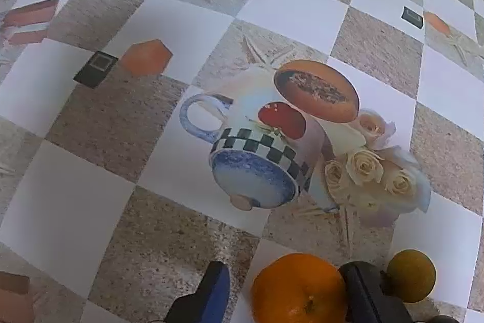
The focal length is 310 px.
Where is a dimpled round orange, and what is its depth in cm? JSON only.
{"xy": [299, 299], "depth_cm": 10.9}
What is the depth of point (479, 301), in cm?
16.0
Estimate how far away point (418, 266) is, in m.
0.138
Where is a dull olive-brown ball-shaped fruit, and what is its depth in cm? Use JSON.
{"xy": [411, 276], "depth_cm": 13.6}
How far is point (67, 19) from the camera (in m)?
0.156
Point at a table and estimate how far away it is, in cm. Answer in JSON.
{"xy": [41, 184], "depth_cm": 12.6}
